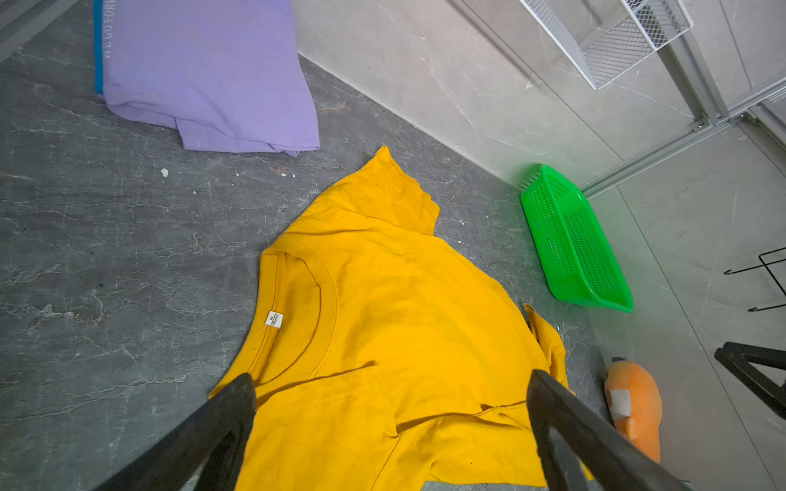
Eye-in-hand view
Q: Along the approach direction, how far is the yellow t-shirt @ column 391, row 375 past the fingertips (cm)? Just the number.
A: 16.9
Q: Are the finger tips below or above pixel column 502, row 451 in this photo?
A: above
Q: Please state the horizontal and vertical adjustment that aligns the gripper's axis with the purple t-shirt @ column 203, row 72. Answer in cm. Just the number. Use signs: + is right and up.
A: (-22.1, 10.1)
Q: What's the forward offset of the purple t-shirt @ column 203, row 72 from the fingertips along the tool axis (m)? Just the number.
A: 0.304
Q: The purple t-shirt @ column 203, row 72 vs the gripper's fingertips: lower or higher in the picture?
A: higher
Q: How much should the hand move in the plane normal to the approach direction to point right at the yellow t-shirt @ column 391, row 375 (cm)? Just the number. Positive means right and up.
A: (-0.1, -21.3)
